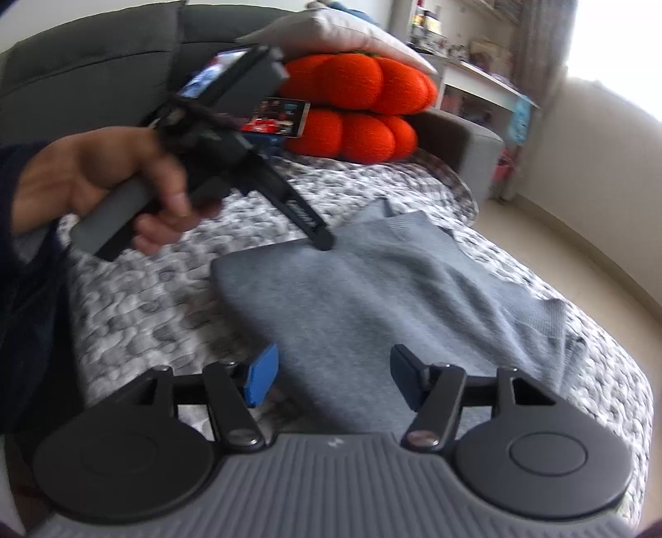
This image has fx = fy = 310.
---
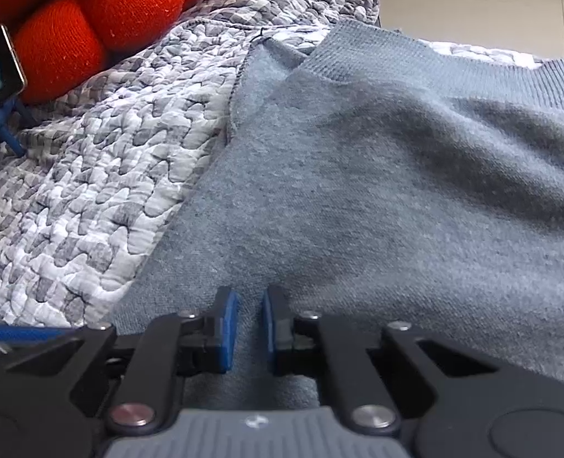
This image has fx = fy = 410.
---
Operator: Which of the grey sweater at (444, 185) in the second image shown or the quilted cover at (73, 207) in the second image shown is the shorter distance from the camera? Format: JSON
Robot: {"estimate": "grey sweater"}
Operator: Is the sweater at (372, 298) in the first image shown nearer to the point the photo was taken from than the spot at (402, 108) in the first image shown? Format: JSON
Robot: {"estimate": true}
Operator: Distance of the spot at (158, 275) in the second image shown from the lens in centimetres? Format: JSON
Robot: {"estimate_cm": 17.7}
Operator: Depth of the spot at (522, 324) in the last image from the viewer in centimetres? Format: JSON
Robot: {"estimate_cm": 12.3}
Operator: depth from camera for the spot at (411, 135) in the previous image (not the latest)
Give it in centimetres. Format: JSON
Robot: {"estimate_cm": 62.8}
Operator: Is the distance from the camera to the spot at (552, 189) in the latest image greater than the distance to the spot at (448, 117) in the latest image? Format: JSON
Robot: {"estimate": false}
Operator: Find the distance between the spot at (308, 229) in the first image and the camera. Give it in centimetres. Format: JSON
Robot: {"estimate_cm": 22.9}
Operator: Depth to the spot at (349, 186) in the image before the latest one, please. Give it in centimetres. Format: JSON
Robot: {"estimate_cm": 45.1}
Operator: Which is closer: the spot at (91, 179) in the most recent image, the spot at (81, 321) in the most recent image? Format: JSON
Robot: {"estimate": "spot at (81, 321) in the most recent image"}
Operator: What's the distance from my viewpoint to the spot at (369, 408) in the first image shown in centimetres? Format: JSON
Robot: {"estimate_cm": 17.2}
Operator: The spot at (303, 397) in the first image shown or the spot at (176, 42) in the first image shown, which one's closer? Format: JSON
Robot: {"estimate": "spot at (303, 397) in the first image shown"}
